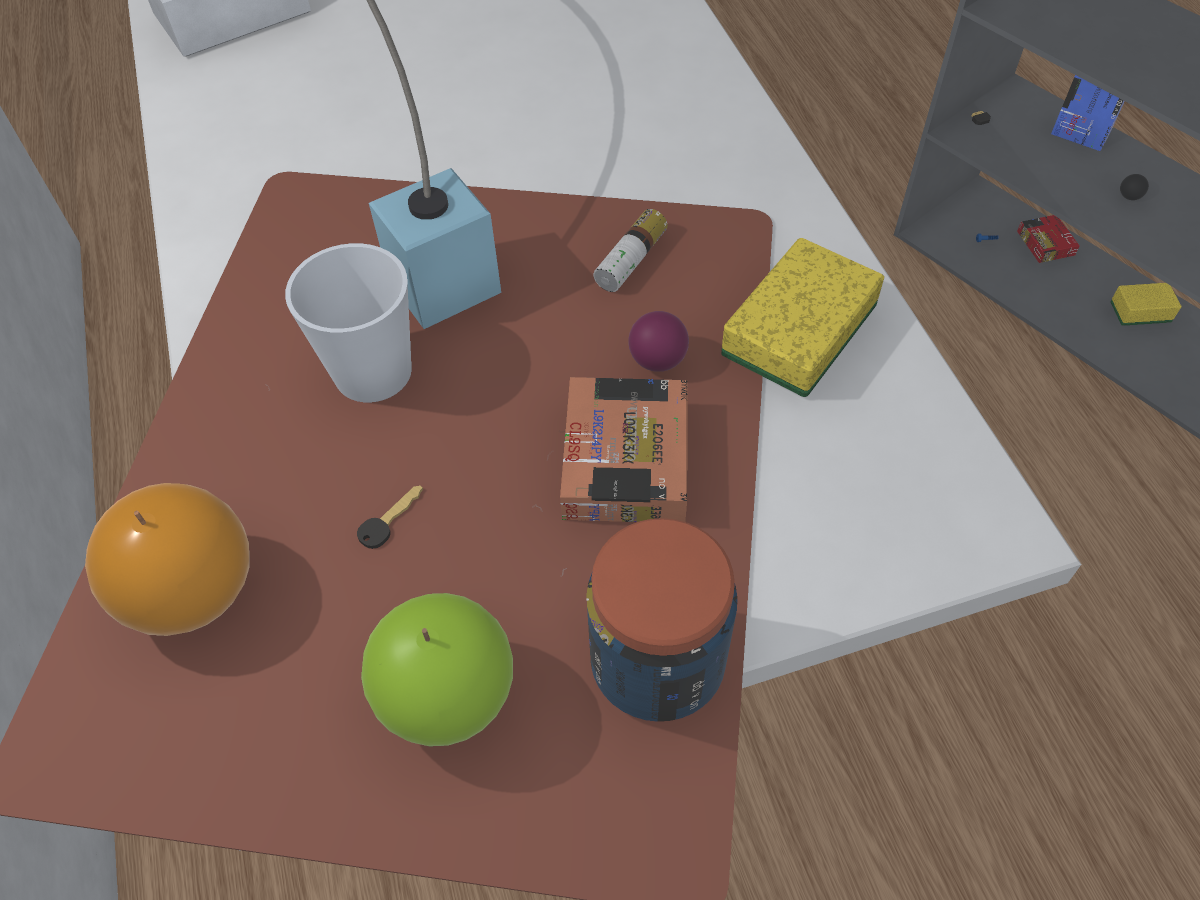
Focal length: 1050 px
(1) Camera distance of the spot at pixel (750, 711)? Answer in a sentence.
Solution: I'd say 1.424 m.
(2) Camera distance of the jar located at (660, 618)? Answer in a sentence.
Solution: I'd say 0.494 m.
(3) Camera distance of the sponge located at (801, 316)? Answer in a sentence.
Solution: I'd say 0.691 m.
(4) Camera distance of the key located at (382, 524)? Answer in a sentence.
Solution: I'd say 0.637 m.
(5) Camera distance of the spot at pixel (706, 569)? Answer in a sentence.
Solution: I'd say 0.509 m.
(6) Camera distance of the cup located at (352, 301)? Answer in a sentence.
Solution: I'd say 0.691 m.
